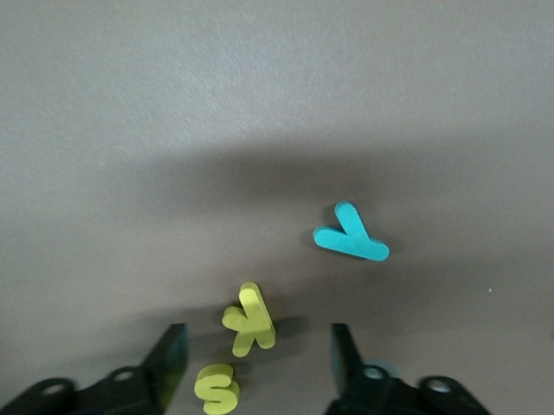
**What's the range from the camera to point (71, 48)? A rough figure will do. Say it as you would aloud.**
Fourteen centimetres

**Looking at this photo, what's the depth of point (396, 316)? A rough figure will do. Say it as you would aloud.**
Seventeen centimetres

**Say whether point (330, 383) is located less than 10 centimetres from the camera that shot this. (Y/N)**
N

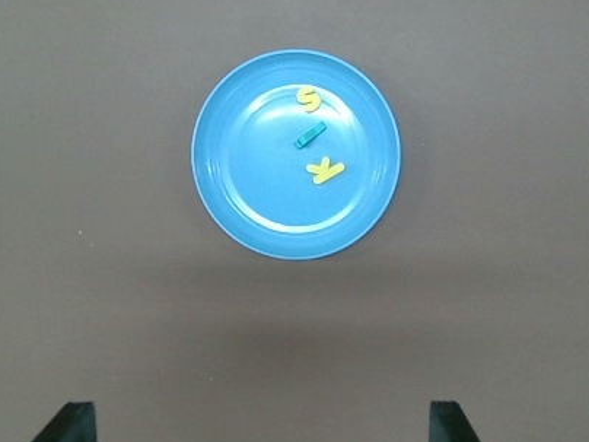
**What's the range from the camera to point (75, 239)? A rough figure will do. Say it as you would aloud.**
Fifty-eight centimetres

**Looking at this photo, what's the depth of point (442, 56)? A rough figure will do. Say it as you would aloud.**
Fifty-four centimetres

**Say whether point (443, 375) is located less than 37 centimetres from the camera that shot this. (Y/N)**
N

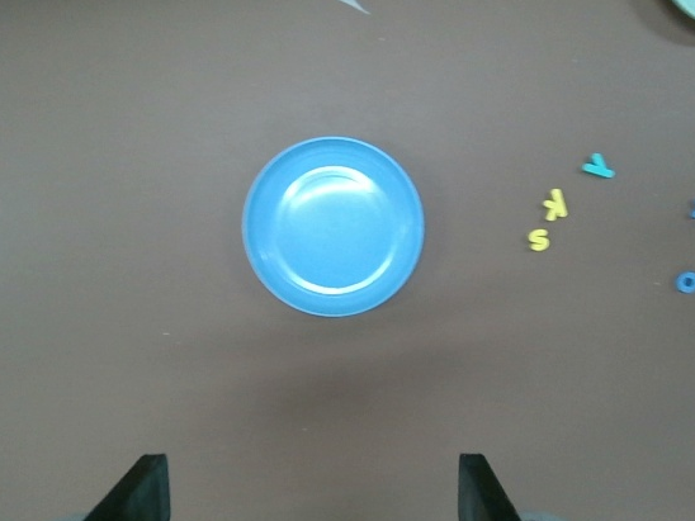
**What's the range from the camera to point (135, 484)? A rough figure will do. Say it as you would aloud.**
Thirteen centimetres

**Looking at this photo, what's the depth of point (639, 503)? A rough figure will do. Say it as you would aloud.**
Sixty-one centimetres

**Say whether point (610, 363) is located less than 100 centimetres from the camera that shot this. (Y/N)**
Y

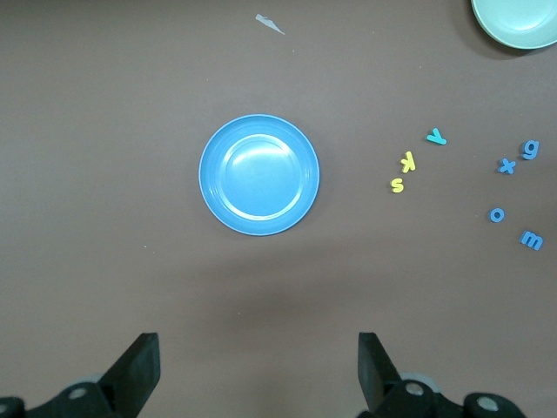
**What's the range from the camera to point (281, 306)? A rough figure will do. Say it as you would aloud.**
Sixty centimetres

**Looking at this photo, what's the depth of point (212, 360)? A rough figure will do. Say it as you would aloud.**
Sixty-one centimetres

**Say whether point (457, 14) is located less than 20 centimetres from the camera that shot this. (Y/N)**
N

